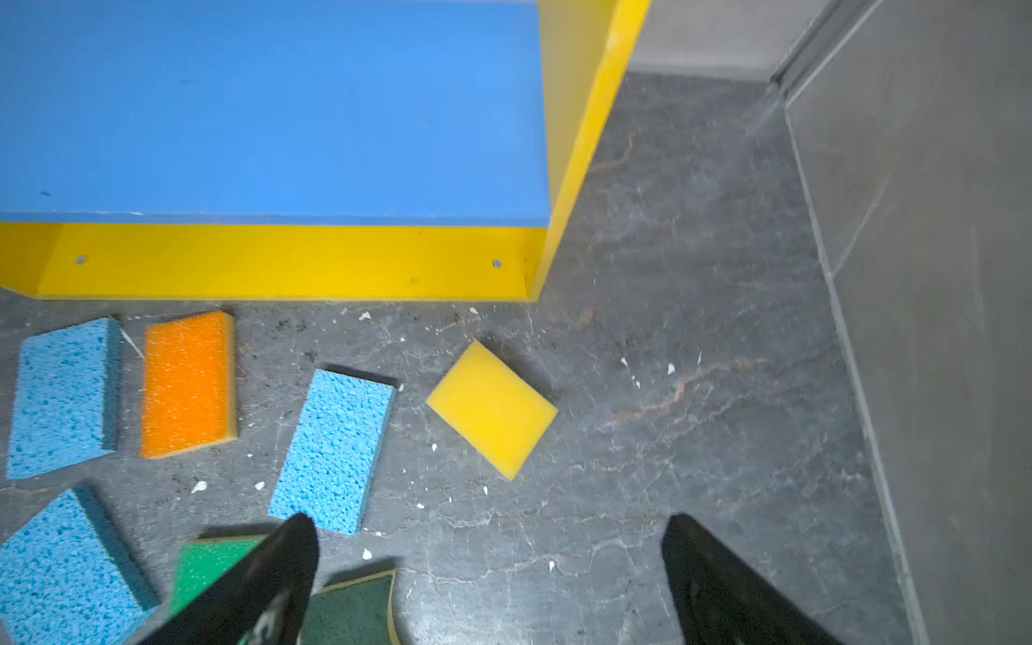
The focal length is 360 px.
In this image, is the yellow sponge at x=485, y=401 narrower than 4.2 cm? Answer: nope
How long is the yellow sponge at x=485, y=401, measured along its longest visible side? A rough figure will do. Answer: I'd put the yellow sponge at x=485, y=401 at 10 cm.
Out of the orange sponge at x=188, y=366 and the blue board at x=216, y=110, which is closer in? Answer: The blue board, I think.
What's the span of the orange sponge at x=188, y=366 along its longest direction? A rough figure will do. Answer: About 11 cm, I think.
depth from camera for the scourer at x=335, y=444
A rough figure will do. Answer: Somewhere near 32 cm.
